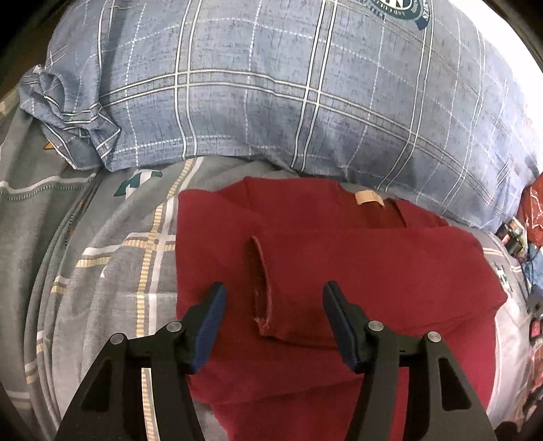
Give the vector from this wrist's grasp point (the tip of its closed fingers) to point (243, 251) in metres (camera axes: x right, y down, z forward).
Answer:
(-0.020, -0.019, 0.021)

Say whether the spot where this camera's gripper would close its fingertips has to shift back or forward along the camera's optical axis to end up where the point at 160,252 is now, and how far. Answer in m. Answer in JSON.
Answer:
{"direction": "forward", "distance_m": 0.030}

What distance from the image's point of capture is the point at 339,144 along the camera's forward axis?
0.242 m

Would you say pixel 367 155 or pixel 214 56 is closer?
pixel 214 56

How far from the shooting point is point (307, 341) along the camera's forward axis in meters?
0.120

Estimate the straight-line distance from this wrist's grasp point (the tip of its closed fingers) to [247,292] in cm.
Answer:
1.8

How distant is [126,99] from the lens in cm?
18.0

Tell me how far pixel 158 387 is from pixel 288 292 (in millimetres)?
103

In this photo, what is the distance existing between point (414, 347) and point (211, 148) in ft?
0.886

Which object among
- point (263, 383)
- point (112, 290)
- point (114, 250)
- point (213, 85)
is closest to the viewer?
point (263, 383)

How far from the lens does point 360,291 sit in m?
0.147

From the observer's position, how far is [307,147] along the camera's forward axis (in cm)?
24.7

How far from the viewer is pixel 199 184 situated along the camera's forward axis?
0.207 meters

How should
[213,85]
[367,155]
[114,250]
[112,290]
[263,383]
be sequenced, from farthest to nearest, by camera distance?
1. [367,155]
2. [213,85]
3. [114,250]
4. [112,290]
5. [263,383]

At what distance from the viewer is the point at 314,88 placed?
19.6 cm

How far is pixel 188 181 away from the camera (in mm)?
206

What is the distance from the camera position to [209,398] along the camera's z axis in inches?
3.65

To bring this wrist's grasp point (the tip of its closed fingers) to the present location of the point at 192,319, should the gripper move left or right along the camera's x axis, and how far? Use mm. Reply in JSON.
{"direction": "left", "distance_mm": 34}

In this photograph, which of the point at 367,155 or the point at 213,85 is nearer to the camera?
the point at 213,85

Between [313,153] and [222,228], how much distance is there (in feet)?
0.536

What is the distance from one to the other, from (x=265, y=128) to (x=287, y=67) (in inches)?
3.10

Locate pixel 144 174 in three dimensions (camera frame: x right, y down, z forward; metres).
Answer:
(-0.148, -0.064, 0.206)

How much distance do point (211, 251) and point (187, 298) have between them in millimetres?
37

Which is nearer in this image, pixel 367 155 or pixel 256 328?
pixel 256 328

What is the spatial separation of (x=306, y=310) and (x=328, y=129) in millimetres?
204

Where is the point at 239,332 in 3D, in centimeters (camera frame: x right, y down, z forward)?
(-2.0, 6.2, 11.6)

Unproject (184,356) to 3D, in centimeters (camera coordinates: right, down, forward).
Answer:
(-3.2, 4.7, 6.3)
